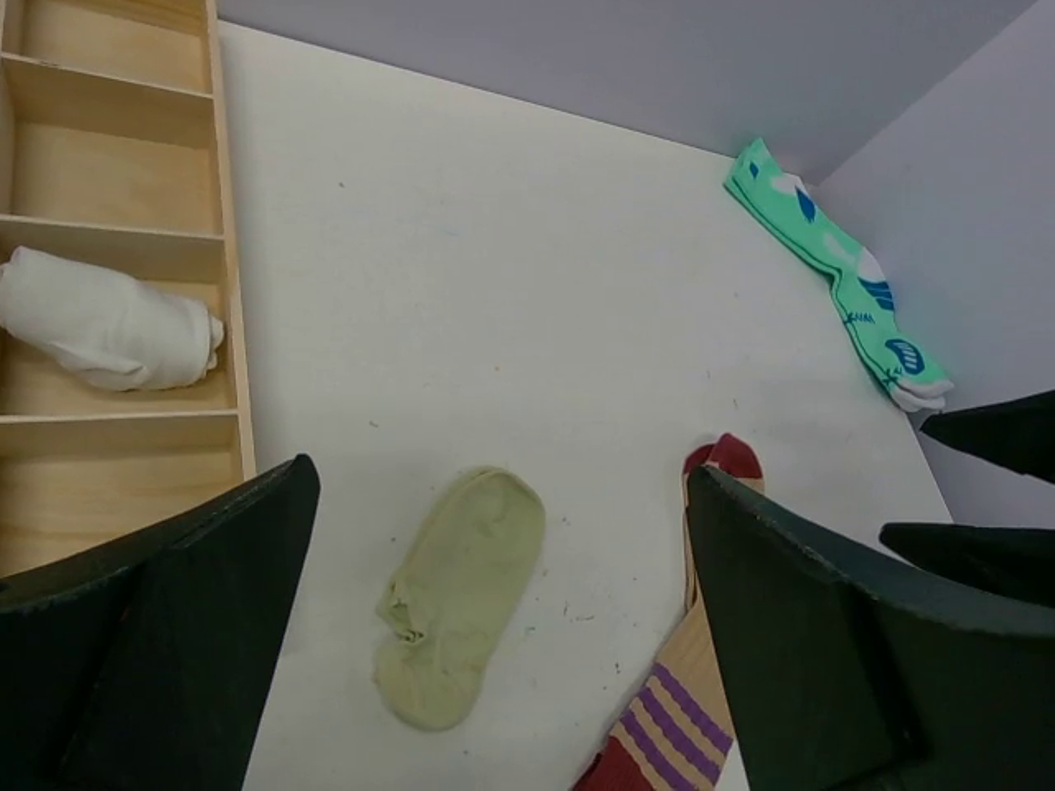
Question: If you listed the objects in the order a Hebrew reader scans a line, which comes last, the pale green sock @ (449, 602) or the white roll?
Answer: the white roll

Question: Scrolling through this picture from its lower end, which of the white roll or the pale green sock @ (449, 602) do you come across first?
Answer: the pale green sock

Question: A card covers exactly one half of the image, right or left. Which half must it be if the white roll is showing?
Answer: right

